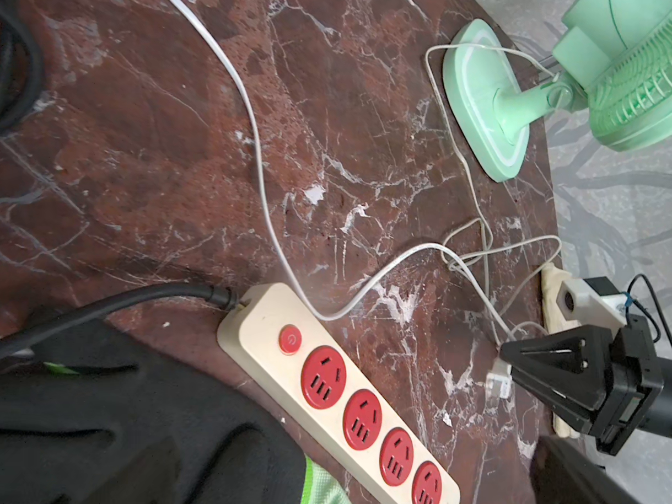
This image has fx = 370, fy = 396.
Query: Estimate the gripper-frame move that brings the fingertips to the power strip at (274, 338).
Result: Left: 4.8 cm, then down: 5.8 cm, then forward: 11.4 cm.
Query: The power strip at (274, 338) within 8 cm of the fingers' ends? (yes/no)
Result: No.
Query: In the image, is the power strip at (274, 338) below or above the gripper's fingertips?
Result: Above.
